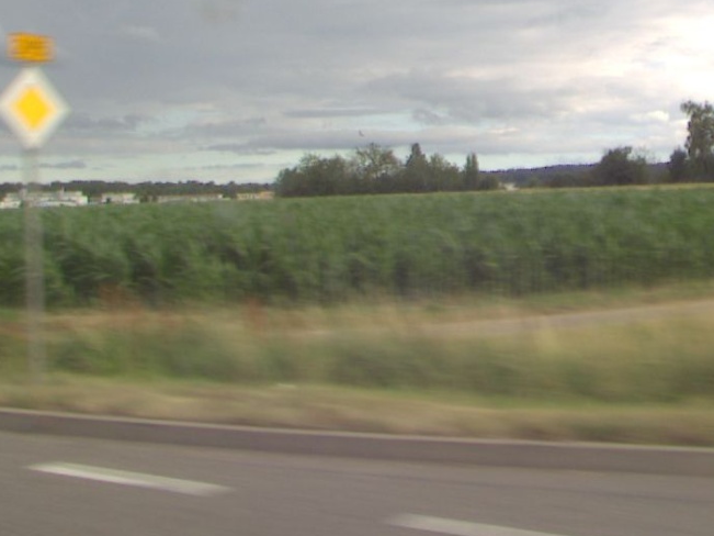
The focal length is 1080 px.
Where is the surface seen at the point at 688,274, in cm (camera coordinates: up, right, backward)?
(-16, 774, -2446)

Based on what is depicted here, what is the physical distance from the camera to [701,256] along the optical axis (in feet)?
77.9

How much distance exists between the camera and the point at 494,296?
71.1 feet

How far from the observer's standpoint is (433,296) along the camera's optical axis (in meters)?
22.3

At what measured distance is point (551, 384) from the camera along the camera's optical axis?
10.5 meters

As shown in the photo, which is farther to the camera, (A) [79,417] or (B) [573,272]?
(B) [573,272]

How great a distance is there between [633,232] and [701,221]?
163 cm

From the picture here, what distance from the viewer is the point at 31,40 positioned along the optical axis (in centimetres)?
1053

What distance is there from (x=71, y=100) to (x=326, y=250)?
39.0 feet

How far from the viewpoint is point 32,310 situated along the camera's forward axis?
75.4ft

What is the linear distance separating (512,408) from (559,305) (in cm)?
1287

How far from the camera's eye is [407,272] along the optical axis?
23248 mm

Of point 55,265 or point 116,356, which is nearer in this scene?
point 116,356

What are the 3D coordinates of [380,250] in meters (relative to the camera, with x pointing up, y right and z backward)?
(0.35, 0.55, -23.18)

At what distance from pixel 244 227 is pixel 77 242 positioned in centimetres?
346

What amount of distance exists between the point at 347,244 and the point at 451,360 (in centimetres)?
1116

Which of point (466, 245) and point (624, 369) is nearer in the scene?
point (624, 369)

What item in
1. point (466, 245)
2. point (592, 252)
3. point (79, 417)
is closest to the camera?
point (79, 417)

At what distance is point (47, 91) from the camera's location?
423 inches

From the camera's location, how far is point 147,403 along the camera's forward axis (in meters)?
8.97

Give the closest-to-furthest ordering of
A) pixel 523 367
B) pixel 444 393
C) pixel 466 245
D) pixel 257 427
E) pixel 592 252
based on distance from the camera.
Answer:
1. pixel 257 427
2. pixel 444 393
3. pixel 523 367
4. pixel 592 252
5. pixel 466 245

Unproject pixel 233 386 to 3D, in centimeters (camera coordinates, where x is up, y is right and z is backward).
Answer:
(-110, -117, -1074)

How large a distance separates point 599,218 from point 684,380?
1526cm
